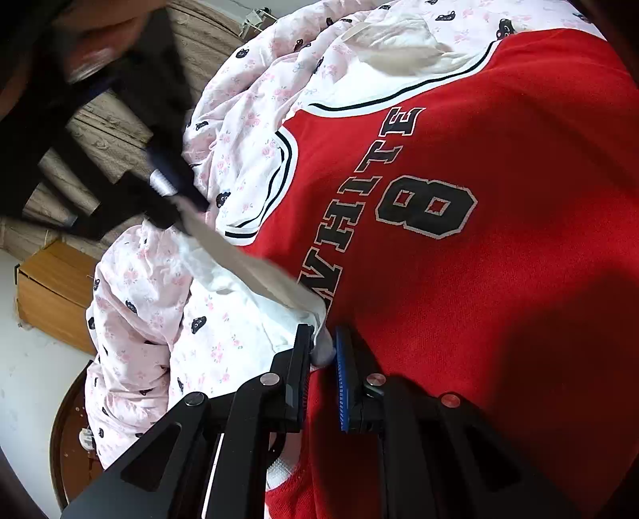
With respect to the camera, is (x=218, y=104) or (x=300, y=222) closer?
(x=300, y=222)

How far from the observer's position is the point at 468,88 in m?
0.097

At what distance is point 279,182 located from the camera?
0.233 meters

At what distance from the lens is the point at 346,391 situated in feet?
0.229

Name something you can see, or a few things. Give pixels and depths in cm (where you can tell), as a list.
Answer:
- pink cat-print bedsheet (160, 319): 32.6 cm
- wooden box (52, 296)

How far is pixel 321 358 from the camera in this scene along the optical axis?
0.103m

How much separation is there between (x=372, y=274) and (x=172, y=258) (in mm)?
323

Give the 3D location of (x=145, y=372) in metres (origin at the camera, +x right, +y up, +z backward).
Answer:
(-0.331, -0.198, -0.345)

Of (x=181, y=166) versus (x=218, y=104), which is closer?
(x=181, y=166)

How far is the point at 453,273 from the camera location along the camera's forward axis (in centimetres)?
8.0

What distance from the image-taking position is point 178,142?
0.339 feet

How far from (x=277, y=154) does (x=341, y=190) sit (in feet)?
0.502

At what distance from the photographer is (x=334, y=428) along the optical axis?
88 millimetres

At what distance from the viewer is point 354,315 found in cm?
11.4

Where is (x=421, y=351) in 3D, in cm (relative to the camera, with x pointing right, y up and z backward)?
(3.8, -3.1, -8.1)

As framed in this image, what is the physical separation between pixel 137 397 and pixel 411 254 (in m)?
0.562

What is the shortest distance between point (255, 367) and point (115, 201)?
0.475ft
